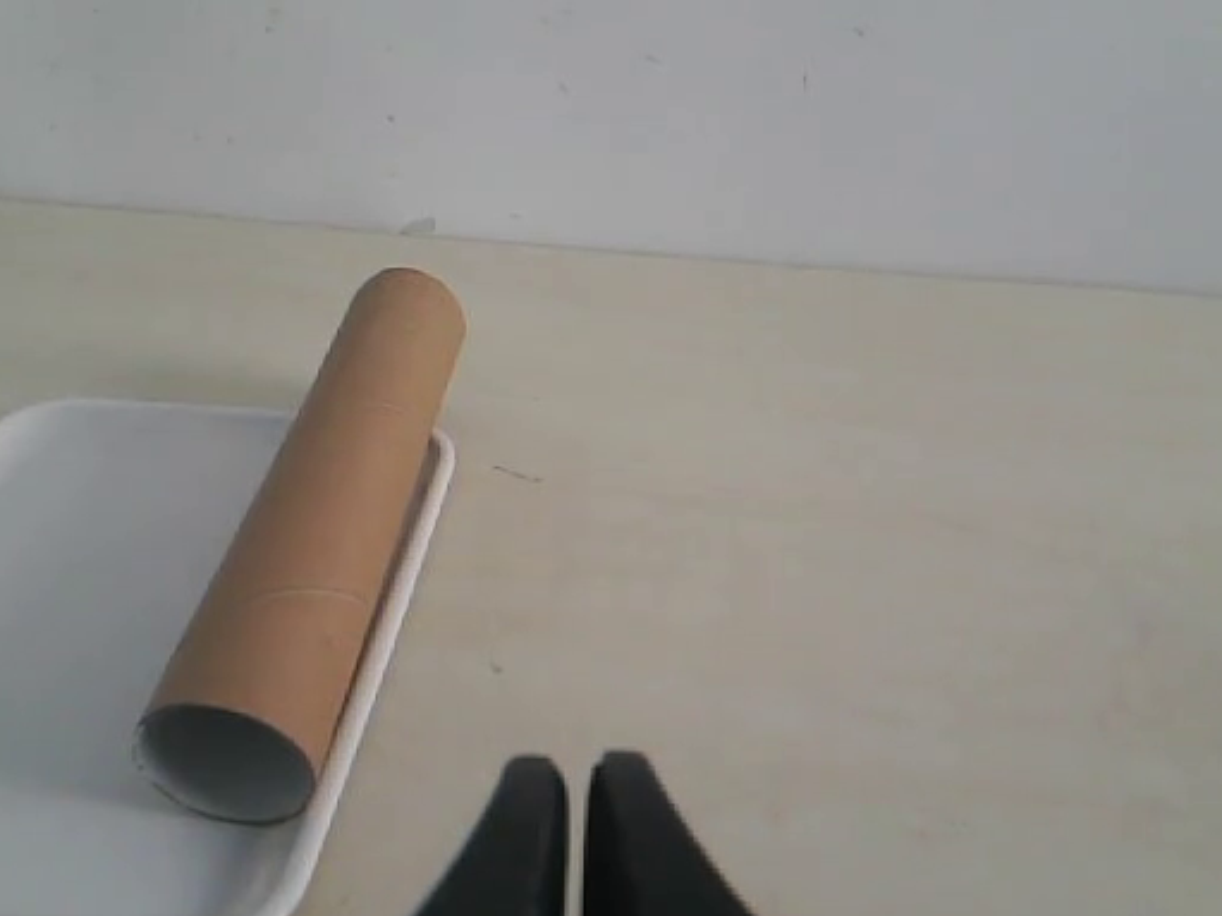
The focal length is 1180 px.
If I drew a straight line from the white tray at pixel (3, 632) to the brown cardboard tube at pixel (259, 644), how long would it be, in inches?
Somewhere around 5.1 inches.
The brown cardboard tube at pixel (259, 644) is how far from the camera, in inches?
Looks like 13.0 inches.
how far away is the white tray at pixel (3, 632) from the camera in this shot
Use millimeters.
Approximately 403 millimeters.
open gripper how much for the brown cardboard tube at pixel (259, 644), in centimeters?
About 4.8 centimeters.
